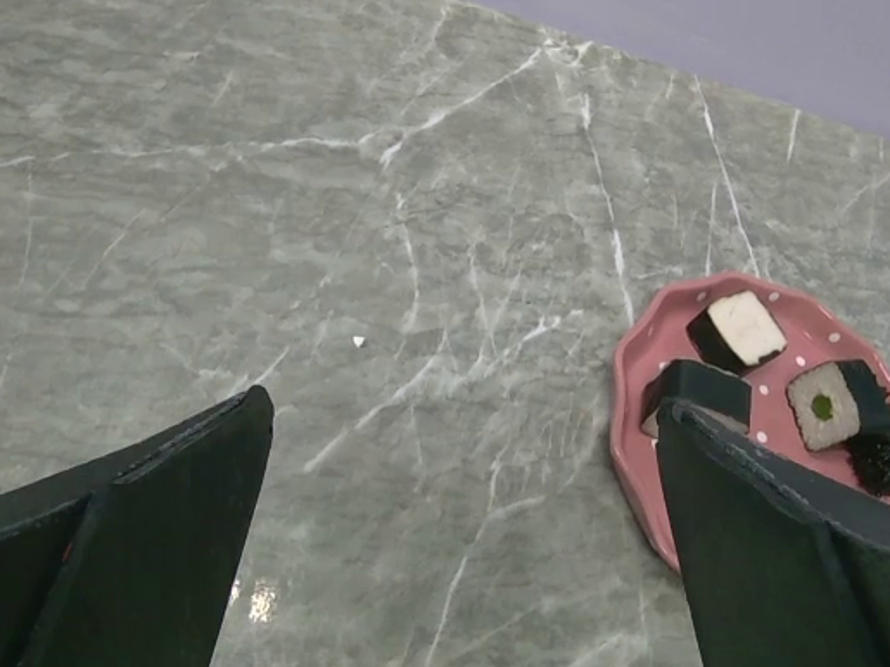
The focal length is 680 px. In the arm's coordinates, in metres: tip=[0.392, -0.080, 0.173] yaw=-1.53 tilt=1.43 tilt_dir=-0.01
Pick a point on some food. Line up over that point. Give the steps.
Food: at (735, 334)
Going straight down, the gripper lands at: (353, 557)
Error right in the image: about 0.181 m
Error up in the image: about 0.120 m
Image right, in the arm's axes = (cos(yaw), sin(yaw)) = (cos(-1.53), sin(-1.53)) = (0.041, -0.999)
Image up, in the arm's axes = (-sin(yaw), cos(yaw)) = (0.999, 0.041)
Move = error right * image right + error up * image up = 0.181 * (0.041, -0.999) + 0.120 * (0.999, 0.041) = (0.127, -0.176) m
Target = tip + move = (0.392, -0.080) + (0.127, -0.176) = (0.519, -0.256) m
Length of the move = sqrt(0.127^2 + (-0.176)^2) = 0.217 m
Lined up to begin with (within 0.02 m)? 0.217 >= 0.02, so no
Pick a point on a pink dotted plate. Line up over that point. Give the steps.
Pink dotted plate: at (820, 337)
Going straight down, the gripper lands at: (353, 557)
Error right in the image: about 0.256 m
Error up in the image: about 0.141 m
Image right, in the arm's axes = (cos(yaw), sin(yaw)) = (cos(-1.53), sin(-1.53)) = (0.041, -0.999)
Image up, in the arm's axes = (-sin(yaw), cos(yaw)) = (0.999, 0.041)
Move = error right * image right + error up * image up = 0.256 * (0.041, -0.999) + 0.141 * (0.999, 0.041) = (0.151, -0.250) m
Target = tip + move = (0.392, -0.080) + (0.151, -0.250) = (0.543, -0.330) m
Length of the move = sqrt(0.151^2 + (-0.250)^2) = 0.292 m
Lined up to begin with (within 0.02 m)? 0.292 >= 0.02, so no
